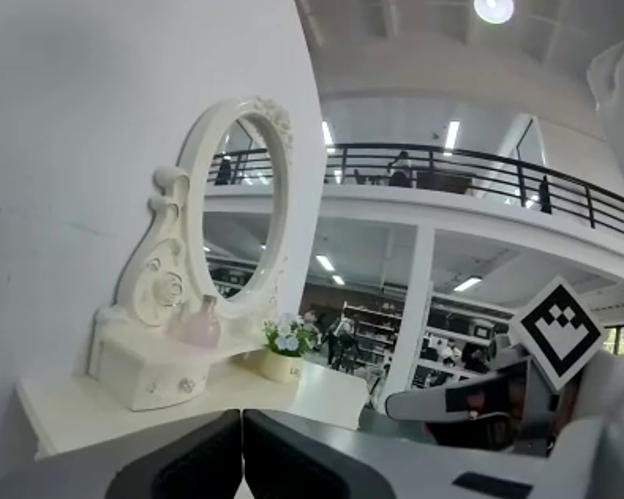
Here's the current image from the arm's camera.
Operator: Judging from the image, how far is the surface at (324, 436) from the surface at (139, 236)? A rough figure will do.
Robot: 443 mm.
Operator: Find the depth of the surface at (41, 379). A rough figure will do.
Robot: 165 mm.
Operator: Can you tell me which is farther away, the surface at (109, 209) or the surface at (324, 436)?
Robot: The surface at (109, 209).
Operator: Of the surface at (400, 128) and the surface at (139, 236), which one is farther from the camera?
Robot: The surface at (400, 128).
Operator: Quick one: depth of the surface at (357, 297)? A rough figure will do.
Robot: 5016 mm.
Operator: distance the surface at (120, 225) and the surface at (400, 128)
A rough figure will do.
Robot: 4992 mm.
